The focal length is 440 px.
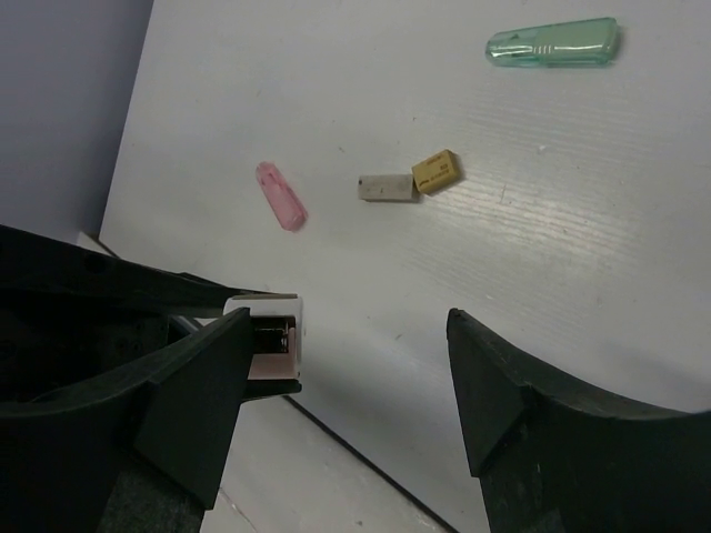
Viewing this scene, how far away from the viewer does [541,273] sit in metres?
0.292

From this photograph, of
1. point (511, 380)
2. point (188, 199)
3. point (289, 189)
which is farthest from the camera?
point (188, 199)

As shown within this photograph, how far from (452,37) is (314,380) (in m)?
0.316

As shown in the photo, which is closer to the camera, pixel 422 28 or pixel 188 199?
pixel 422 28

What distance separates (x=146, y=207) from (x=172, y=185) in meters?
0.070

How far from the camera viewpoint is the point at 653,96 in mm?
260

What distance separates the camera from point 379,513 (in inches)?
13.95

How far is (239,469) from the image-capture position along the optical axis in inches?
17.98

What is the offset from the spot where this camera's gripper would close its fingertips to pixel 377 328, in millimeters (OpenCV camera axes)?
(16, 36, 219)

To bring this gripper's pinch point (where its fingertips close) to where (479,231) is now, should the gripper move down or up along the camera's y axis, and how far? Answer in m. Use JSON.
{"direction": "up", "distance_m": 0.042}

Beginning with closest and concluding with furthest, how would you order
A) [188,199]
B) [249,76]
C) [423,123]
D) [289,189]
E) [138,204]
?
[423,123], [289,189], [249,76], [188,199], [138,204]

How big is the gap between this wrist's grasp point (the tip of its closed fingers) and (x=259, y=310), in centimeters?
3.2

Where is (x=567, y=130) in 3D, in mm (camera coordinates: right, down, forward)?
(134, -88, 288)

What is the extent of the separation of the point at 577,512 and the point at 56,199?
800 mm

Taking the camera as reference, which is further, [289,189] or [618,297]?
[289,189]

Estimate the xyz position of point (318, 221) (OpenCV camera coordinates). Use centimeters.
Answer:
(-4.4, -3.9, 41.2)

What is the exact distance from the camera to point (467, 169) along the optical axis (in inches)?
12.90

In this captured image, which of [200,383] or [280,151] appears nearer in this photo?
[200,383]

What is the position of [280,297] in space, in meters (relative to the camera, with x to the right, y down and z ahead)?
(-0.031, 0.012, 0.161)

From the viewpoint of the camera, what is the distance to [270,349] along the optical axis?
15.4cm

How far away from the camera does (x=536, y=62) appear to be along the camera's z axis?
0.297 meters

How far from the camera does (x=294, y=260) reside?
1.404 ft

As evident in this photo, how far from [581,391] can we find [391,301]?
0.282m

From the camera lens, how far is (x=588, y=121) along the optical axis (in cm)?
28.0

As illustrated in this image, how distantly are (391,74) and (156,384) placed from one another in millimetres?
349

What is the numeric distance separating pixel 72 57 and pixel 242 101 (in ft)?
1.077

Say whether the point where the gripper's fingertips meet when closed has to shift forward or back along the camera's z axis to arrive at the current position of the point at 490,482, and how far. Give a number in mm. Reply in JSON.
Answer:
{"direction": "back", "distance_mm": 50}
